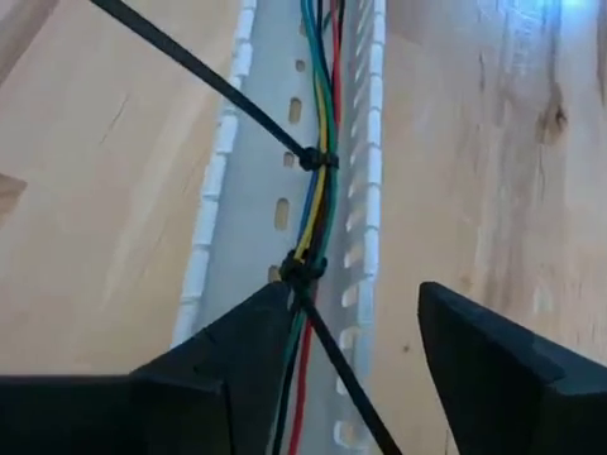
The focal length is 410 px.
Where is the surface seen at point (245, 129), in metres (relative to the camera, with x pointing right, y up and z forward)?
(-0.026, 0.045, 0.190)

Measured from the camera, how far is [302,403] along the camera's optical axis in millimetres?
151

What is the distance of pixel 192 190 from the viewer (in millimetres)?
178

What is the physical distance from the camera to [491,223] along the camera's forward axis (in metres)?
0.20

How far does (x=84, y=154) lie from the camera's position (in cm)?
17.4

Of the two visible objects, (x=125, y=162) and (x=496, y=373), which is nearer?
(x=496, y=373)

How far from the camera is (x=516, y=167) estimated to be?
0.21 m

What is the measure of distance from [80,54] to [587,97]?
27.2cm

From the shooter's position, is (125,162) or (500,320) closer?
(500,320)

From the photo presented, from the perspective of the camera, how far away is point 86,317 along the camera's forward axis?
0.15 m

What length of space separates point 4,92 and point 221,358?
17.8 cm

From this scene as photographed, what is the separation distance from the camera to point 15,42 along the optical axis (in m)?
0.19

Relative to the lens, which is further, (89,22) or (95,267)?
(89,22)

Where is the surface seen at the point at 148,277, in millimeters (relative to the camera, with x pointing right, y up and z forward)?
(-61, -20, 162)

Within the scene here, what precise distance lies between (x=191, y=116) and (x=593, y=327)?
0.706ft

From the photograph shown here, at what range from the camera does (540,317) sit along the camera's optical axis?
18.7 centimetres

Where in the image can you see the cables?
(316, 201)

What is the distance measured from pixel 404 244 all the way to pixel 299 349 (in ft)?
0.22
